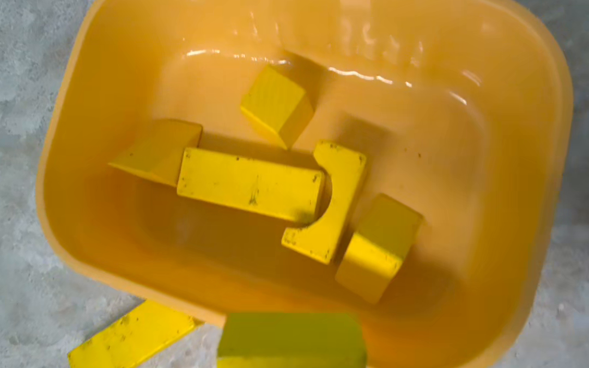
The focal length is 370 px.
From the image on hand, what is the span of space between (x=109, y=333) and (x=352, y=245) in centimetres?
16.1

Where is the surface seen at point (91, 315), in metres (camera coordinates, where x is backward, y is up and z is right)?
(-0.236, -0.083, -0.137)

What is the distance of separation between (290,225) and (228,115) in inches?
3.17

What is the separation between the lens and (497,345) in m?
0.140

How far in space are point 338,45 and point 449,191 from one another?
103 millimetres

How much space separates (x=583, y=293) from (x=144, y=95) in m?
0.284

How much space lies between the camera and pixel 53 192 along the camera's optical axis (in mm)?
200

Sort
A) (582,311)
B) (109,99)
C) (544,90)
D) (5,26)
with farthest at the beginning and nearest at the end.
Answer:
(5,26) → (109,99) → (582,311) → (544,90)

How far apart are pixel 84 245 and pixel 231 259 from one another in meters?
0.083

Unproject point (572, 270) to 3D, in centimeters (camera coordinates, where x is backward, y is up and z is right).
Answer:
(-19.9, -4.4, 14.8)

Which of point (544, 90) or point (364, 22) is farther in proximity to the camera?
point (364, 22)

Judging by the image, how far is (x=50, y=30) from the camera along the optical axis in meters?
0.286

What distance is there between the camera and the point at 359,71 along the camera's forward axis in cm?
23.4

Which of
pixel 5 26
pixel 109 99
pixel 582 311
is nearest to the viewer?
pixel 582 311

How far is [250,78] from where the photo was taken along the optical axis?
247 mm

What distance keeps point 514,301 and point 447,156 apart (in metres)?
0.092

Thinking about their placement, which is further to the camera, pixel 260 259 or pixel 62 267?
pixel 62 267

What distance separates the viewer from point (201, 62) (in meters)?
0.256

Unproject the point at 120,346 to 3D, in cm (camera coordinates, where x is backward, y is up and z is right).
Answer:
(-21.8, -9.5, -10.9)

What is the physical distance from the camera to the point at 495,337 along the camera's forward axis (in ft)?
0.465

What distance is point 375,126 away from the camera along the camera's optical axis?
228 millimetres

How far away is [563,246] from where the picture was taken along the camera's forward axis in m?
0.202

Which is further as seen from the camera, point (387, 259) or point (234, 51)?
point (234, 51)
